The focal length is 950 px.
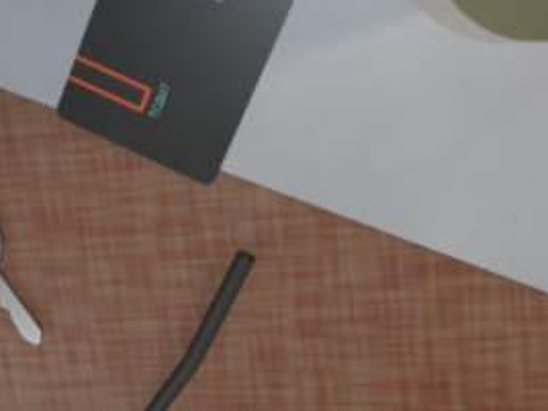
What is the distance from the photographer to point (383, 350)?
301 mm

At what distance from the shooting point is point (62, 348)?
0.316 m

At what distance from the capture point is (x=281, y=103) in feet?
0.913

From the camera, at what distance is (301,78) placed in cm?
27.5

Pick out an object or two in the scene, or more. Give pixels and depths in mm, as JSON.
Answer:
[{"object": "card", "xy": [187, 15], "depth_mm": 273}]

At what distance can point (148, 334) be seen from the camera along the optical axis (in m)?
0.310

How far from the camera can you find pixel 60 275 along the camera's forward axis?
30.7 cm

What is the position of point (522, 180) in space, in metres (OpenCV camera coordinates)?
(0.070, -0.007, 0.277)

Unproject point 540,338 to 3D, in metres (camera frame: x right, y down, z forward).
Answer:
(0.079, 0.039, 0.293)

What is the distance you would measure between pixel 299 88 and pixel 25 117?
8.7 cm

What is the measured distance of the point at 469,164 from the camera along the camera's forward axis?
27.7 cm

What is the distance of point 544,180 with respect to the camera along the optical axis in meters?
0.276
